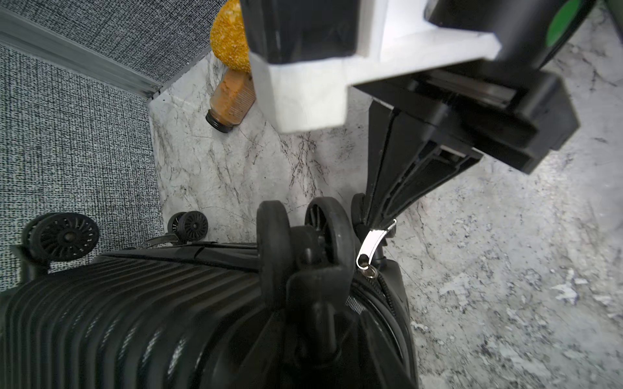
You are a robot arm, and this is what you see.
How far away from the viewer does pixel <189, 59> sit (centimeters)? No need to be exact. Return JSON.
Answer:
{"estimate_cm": 48}
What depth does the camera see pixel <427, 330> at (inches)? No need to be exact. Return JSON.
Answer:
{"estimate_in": 10}
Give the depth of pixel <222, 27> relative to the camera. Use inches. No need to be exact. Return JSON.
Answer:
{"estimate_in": 11}
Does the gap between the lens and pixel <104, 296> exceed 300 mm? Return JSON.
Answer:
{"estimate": false}
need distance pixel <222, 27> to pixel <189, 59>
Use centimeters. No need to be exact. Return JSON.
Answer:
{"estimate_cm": 26}
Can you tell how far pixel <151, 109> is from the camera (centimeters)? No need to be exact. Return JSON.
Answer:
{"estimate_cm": 48}
